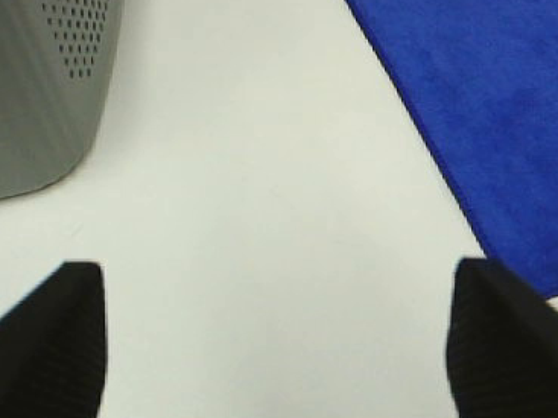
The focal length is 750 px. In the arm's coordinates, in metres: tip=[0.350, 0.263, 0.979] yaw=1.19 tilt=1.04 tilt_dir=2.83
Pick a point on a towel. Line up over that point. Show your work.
Towel: pixel (537, 12)
Going straight down, the gripper lands: below the picture
Gap right in the picture: about 0.155 m
Gap up in the picture: about 0.324 m
Picture right, in the arm's axes = (cos(yaw), sin(yaw)) = (cos(1.19), sin(1.19)) = (0.372, 0.928)
Picture up, in the arm's axes = (-sin(yaw), cos(yaw)) = (-0.928, 0.372)
Move = gap right * picture right + gap up * picture up = 0.155 * (0.372, 0.928) + 0.324 * (-0.928, 0.372) = (-0.243, 0.264) m
New position = tip + move = (0.350, 0.263) + (-0.243, 0.264) = (0.107, 0.527) m
Length of the move = sqrt((-0.243)^2 + 0.264^2) = 0.359 m
Lined up to begin with (within 0.02 m)? 0.359 >= 0.02, so no
